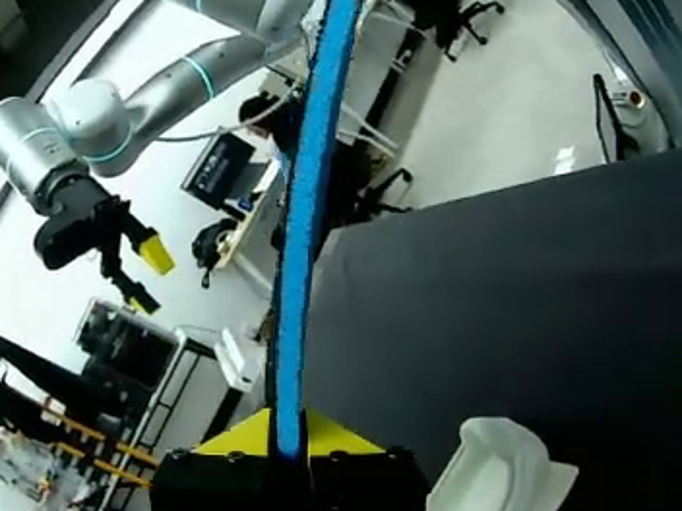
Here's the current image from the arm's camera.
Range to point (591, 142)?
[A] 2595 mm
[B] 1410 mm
B
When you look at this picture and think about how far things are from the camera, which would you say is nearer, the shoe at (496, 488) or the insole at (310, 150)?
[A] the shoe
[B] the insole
B
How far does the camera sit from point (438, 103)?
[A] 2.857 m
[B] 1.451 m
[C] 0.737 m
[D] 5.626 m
A
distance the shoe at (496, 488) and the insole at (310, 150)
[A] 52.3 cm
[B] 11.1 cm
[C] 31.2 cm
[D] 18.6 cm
C
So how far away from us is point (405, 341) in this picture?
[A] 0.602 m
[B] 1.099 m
A
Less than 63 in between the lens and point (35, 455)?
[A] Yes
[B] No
B
